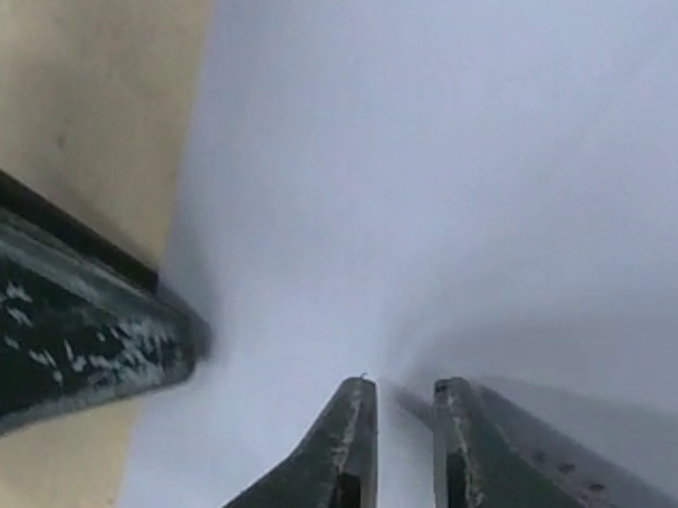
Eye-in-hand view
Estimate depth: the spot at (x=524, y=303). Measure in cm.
14.4 cm.
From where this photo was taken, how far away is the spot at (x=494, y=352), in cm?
14.7 cm.
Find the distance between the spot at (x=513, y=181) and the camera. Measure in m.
0.142 m.
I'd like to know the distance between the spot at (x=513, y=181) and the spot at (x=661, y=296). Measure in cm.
2.9 cm.
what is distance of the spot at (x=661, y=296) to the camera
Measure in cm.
13.0 cm.
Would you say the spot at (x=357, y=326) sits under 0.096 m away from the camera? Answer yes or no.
No.
